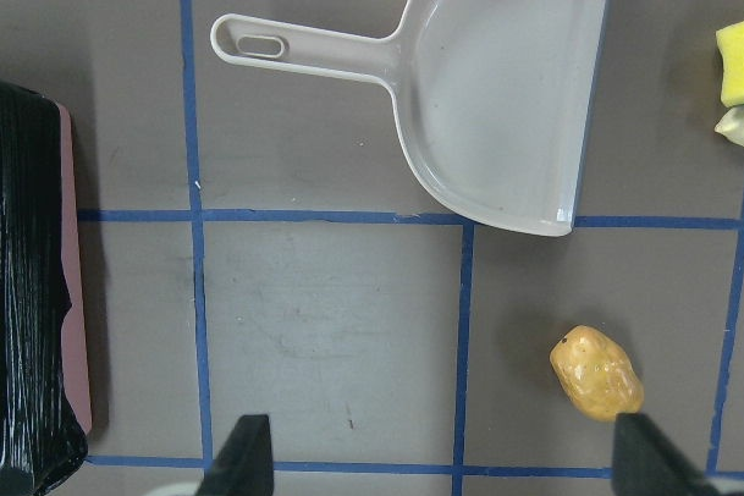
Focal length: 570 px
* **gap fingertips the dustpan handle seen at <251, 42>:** 0.354 meters
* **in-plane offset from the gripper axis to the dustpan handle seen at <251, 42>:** left 0.126 meters / up 0.162 meters
